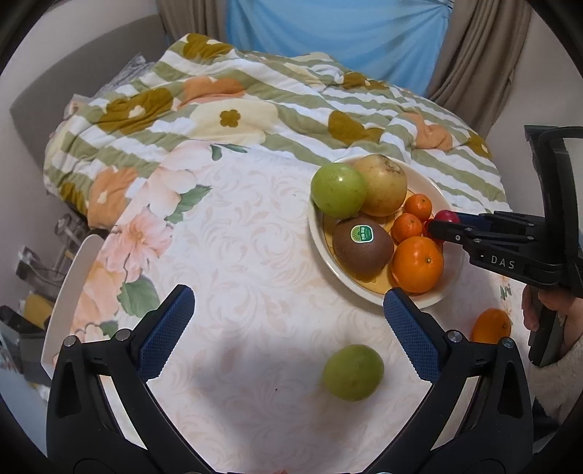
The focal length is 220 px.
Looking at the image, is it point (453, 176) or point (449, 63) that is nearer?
point (453, 176)

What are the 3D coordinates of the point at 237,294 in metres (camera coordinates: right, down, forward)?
(-0.053, 0.071, 0.210)

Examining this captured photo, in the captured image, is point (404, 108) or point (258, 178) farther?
point (404, 108)

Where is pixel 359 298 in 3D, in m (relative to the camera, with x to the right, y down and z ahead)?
(0.071, 0.078, 0.215)

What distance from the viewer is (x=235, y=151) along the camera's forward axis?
1.053 feet

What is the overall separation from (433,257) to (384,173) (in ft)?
0.333

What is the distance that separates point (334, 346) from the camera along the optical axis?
0.188 meters

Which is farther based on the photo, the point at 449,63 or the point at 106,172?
the point at 449,63

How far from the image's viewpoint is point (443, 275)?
209 millimetres

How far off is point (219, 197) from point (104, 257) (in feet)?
0.578

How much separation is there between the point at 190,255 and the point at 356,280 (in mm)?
179

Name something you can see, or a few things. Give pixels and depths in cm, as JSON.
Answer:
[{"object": "loose green fruit", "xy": [352, 372], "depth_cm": 13.9}, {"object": "tablecloth", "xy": [237, 255], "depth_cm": 23.2}]

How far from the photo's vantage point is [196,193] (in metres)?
0.271

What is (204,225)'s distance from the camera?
248 millimetres

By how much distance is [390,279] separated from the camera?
8.67 inches

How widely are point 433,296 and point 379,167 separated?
147mm

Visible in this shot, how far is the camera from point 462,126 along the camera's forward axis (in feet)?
2.618

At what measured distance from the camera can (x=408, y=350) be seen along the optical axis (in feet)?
0.248
